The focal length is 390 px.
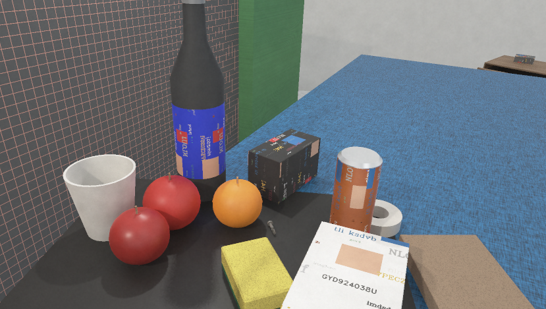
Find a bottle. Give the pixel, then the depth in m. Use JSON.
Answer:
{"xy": [198, 105], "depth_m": 0.536}

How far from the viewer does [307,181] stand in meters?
0.670

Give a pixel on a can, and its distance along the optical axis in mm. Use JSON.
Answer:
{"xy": [355, 188], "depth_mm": 458}

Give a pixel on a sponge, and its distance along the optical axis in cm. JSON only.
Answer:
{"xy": [255, 276], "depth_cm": 42.5}

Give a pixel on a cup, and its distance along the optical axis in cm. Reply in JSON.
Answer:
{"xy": [101, 197], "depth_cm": 47.4}

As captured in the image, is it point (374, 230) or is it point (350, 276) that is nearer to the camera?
point (350, 276)

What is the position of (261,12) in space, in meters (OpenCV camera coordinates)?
(-0.040, -0.479, 1.326)

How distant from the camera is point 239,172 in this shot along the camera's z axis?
69.5 centimetres

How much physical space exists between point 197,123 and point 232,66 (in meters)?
0.836

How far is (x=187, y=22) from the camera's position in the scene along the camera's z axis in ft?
1.675

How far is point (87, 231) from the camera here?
0.512 m

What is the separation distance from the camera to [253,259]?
1.469 ft

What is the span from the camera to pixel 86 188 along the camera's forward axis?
462 millimetres

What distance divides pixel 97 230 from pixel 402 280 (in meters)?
0.373

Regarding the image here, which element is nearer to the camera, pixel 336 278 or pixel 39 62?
pixel 336 278

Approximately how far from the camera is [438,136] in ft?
2.891

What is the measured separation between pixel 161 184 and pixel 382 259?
290mm

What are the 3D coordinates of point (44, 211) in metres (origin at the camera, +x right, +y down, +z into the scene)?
(-0.466, 0.117, 0.798)

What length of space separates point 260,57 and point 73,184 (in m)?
1.024

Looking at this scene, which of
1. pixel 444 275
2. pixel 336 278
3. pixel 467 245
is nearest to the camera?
pixel 336 278

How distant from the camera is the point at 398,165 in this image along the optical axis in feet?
2.439
